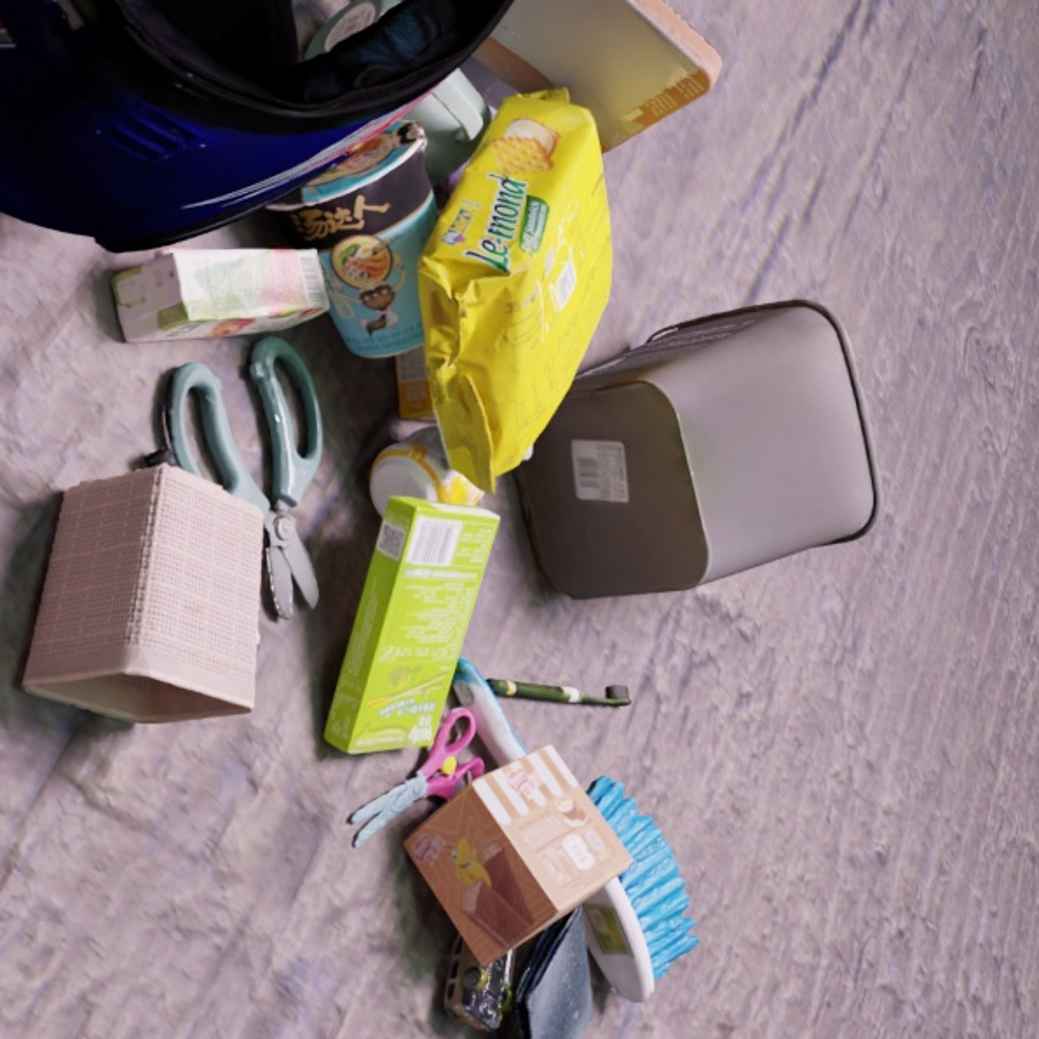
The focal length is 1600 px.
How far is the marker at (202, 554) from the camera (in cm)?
89.5
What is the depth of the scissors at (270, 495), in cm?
93.0
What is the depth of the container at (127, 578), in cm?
81.5
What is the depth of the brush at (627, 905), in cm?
113.4
